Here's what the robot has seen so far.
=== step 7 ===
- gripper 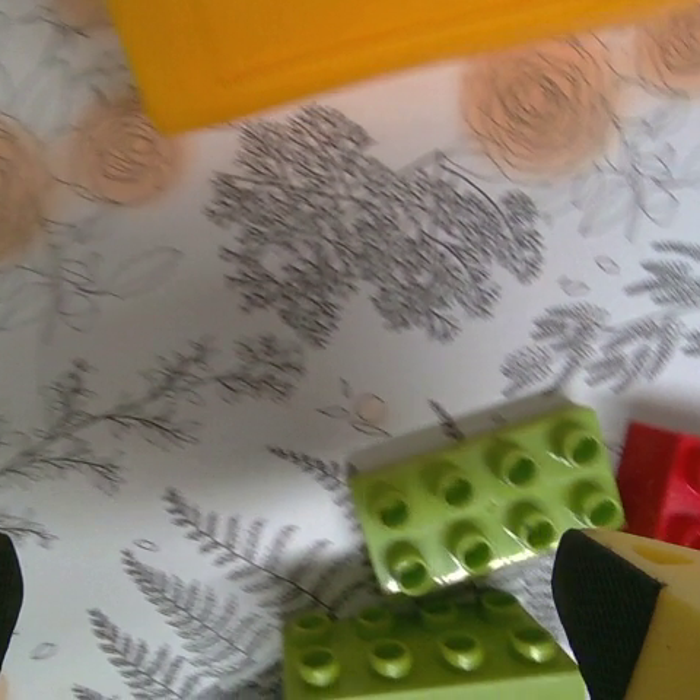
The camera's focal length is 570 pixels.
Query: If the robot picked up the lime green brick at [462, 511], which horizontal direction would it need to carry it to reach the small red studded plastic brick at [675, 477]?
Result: right
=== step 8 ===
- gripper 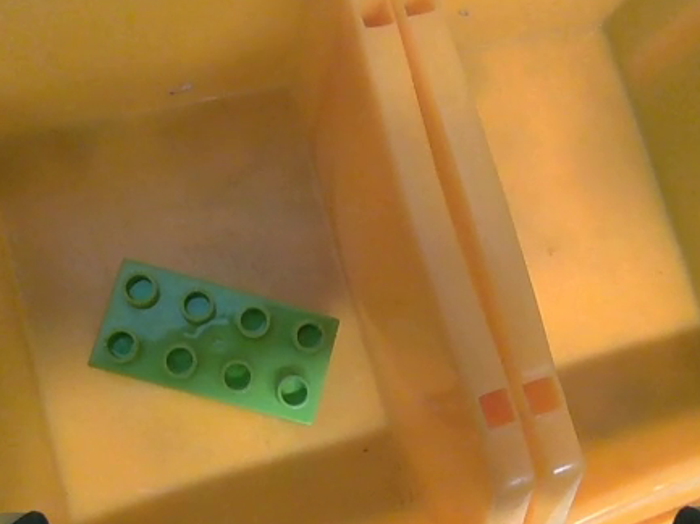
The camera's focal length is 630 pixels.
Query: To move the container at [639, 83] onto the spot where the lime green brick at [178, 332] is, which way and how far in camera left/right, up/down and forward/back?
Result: left: 15.3 centimetres, down: 8.9 centimetres, back: 5.4 centimetres
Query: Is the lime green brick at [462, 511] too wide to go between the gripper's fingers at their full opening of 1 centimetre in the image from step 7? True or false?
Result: true
